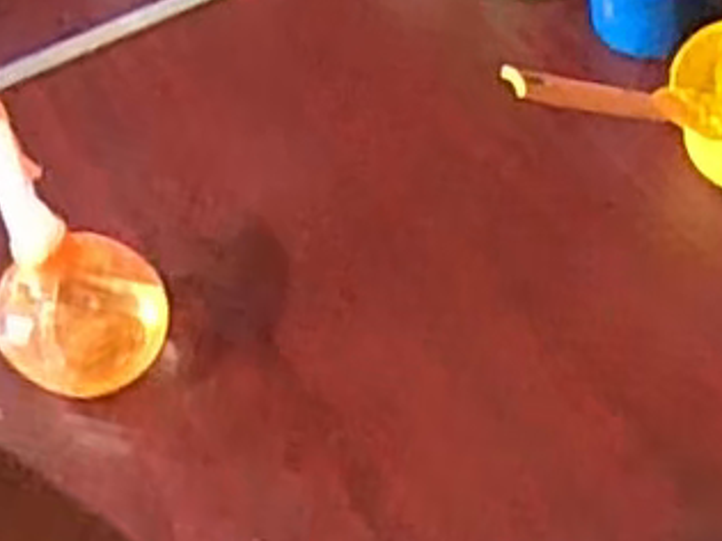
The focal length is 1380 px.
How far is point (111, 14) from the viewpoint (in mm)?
1041

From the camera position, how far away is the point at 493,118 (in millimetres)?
899

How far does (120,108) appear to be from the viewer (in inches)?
38.84

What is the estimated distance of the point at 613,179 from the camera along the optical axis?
849 mm

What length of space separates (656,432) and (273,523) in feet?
0.697

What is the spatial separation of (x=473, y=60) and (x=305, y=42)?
0.130 meters

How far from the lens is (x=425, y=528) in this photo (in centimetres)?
72.6

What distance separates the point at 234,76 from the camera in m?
0.992

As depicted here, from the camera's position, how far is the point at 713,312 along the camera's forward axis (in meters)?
0.800

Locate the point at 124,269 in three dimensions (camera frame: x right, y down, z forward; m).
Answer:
(-0.132, -0.001, 0.827)

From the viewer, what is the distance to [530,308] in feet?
2.633

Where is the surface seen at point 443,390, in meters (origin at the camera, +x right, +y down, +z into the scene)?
(0.046, 0.067, 0.774)

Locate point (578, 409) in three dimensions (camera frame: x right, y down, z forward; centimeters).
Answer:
(12.0, 7.7, 76.1)

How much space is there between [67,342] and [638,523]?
0.325m

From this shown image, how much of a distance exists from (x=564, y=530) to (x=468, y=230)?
0.691 ft

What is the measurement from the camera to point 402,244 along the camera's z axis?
85.3 cm
